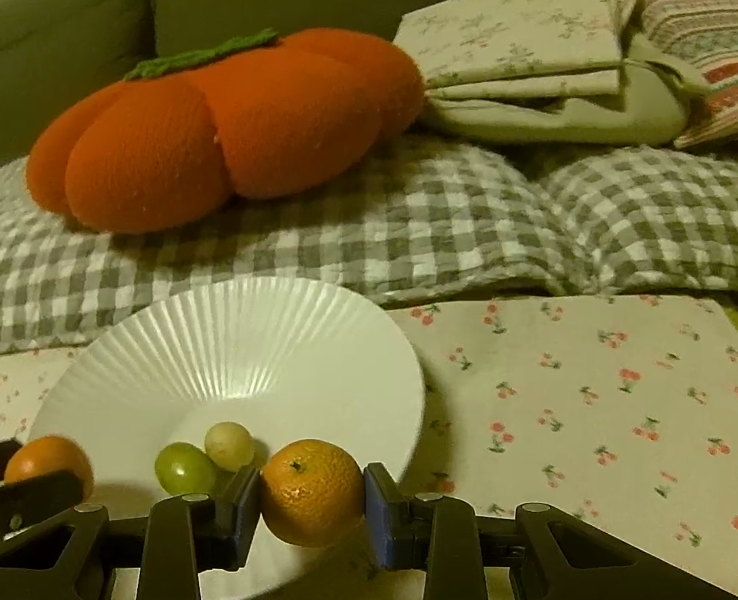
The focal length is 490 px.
Input: So how far away from us is the white ribbed plate seen at (x=246, y=336) in this picture?
Output: Approximately 11.5 inches.
Input: For my depth test, please say which of the mandarin seen at (x=314, y=482) and the pale grape seen at (x=229, y=443) is the farther object.
Output: The pale grape, by depth.
Input: the camera and the green grape seen at (x=184, y=468) less than 20 inches apart? (yes/no)
Output: yes
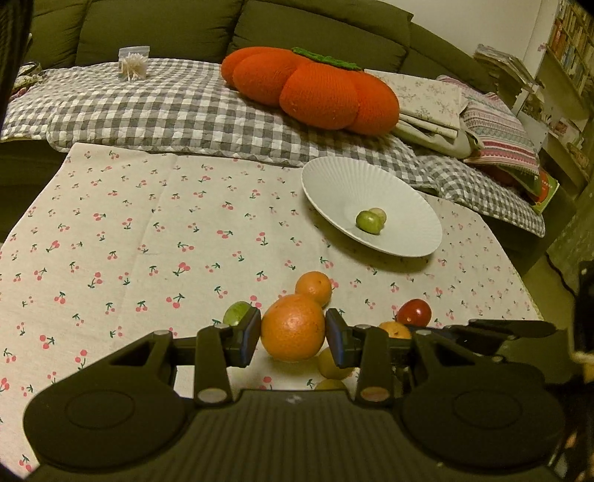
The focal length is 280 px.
Input: So how far away from us is the orange pumpkin cushion seen at (x=316, y=89) in this picture?
Output: Approximately 14.8 inches.
Input: For my depth test, please say which of the checked blanket seen at (x=167, y=108) and the spot at pixel (x=475, y=237) is the farther object.
Output: The spot at pixel (x=475, y=237), by depth.
Input: the camera and the spot at pixel (x=163, y=293) less than 4 inches apart? (yes/no)
Output: no
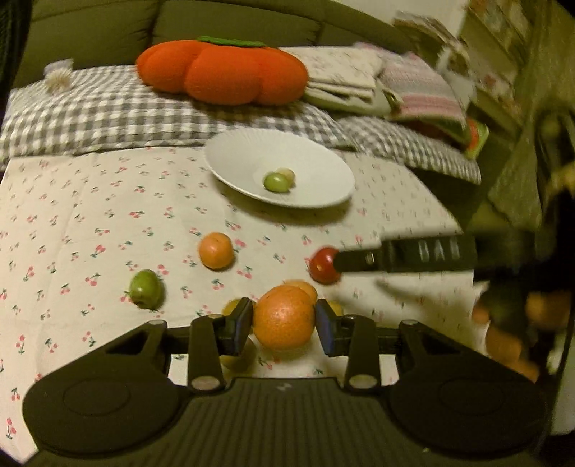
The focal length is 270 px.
Input: So how far away from us is the spot at pixel (x=65, y=176) in this picture?
Output: Approximately 11.3 inches.
Input: For my depth test, please say which of the spot at pixel (x=147, y=85) and the large orange seen at (x=284, y=318) is the farther object.
Output: The spot at pixel (x=147, y=85), by depth.
Input: the camera and the spot at pixel (x=209, y=74) less than 30 inches apart? (yes/no)
Output: yes
